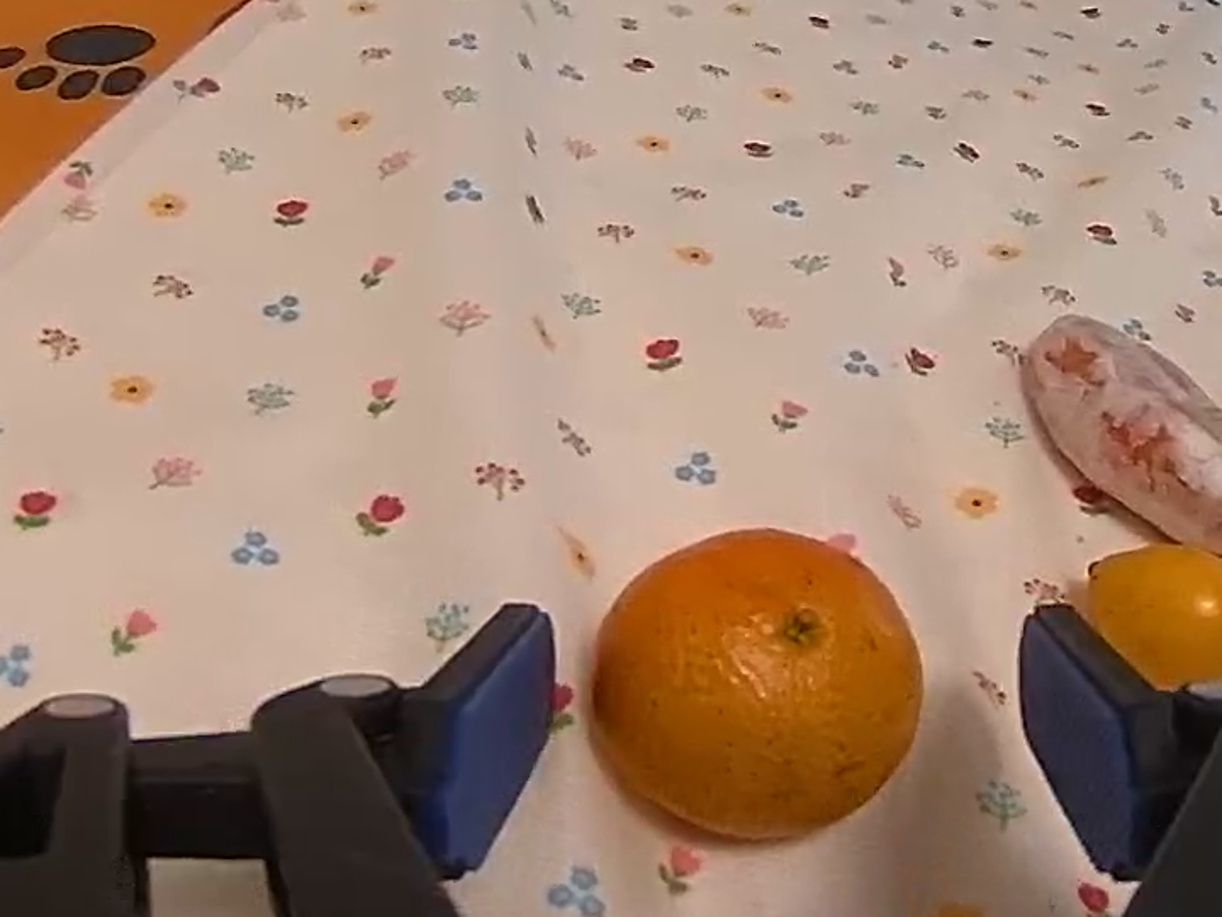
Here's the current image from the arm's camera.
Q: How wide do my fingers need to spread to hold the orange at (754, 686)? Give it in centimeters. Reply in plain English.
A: That'd be about 4.2 cm.
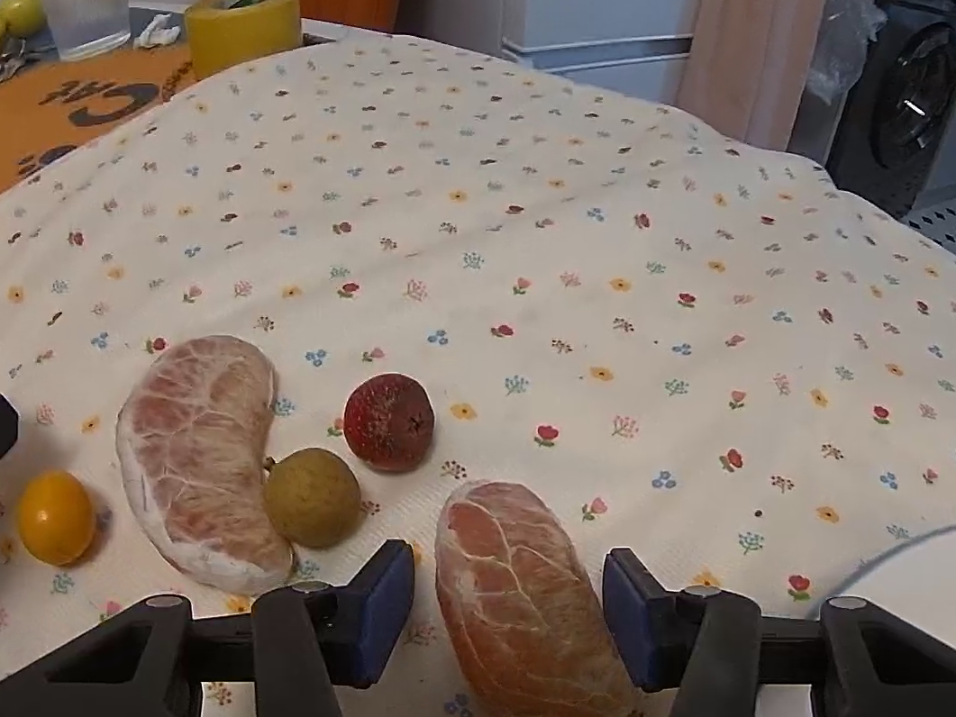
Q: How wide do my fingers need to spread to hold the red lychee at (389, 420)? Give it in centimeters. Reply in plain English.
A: That'd be about 2.5 cm.
